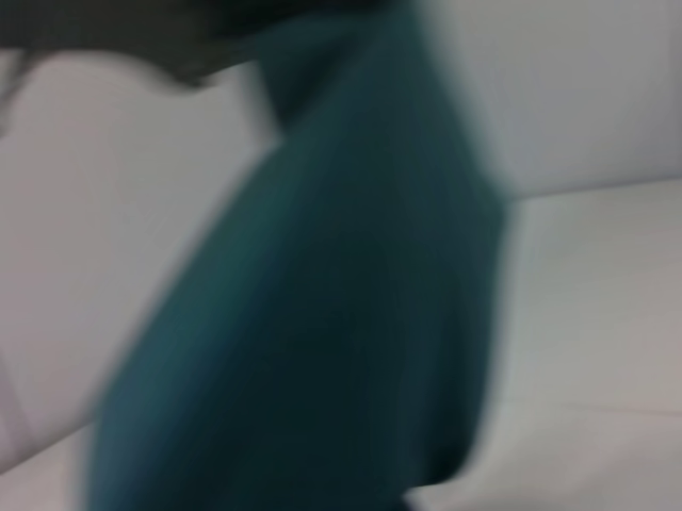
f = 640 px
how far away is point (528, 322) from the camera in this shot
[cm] 59.0 centimeters
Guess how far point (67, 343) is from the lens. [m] 0.687 meters
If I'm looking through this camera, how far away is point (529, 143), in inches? 39.8 inches
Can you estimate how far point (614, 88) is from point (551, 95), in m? 0.091 meters
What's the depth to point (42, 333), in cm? 66.7 centimeters
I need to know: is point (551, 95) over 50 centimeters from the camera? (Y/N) Y
